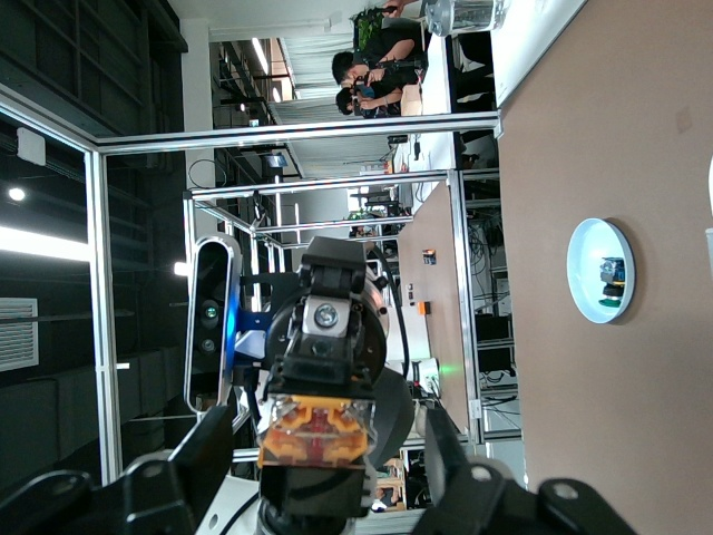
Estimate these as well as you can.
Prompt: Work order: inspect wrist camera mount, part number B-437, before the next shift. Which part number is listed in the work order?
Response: The part number listed is B-437.

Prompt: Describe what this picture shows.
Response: A sideways view from a robot's wrist shows another robot arm with a camera inside a metal frame, a brown tabletop with a white bowl holding small dark items, and people in the background.

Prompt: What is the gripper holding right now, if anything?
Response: Nothing

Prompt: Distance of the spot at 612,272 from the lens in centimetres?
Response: 70.8 cm

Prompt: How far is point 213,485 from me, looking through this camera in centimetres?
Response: 13.5 cm

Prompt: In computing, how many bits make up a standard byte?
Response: A standard byte is made up of eight bits.

